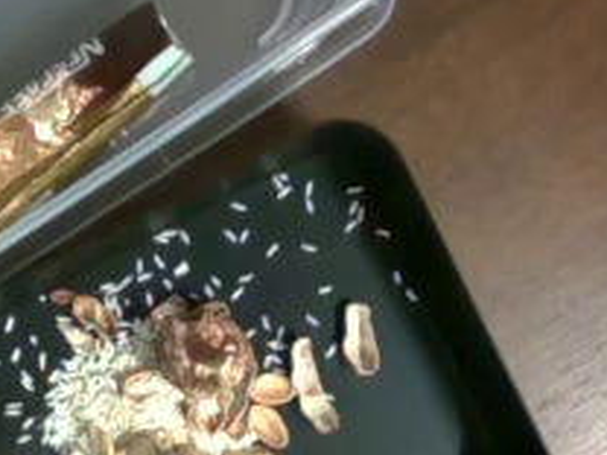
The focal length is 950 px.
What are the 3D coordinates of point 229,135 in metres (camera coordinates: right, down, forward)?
(-0.032, -0.038, 0.394)

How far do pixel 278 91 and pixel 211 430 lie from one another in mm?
142

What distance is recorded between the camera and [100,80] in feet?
1.18

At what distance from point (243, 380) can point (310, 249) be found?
2.39 inches

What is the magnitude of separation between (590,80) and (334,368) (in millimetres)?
160

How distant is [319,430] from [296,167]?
10.9cm

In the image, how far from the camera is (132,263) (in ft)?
1.27

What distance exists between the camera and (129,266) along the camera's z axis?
1.272 feet

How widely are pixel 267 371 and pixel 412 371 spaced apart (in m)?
0.06

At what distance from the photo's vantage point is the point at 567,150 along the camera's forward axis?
0.41 metres

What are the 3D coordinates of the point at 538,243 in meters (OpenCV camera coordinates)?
(0.096, 0.007, 0.411)

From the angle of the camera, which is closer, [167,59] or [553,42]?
[167,59]

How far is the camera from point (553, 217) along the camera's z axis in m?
0.41

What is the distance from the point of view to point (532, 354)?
411mm

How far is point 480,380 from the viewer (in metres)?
0.40

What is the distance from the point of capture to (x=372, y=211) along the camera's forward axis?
1.311 ft

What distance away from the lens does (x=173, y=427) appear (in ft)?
1.26

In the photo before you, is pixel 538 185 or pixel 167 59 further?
pixel 538 185

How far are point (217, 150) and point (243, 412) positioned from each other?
109 millimetres

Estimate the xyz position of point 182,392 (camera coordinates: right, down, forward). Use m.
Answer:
(-0.050, 0.067, 0.382)
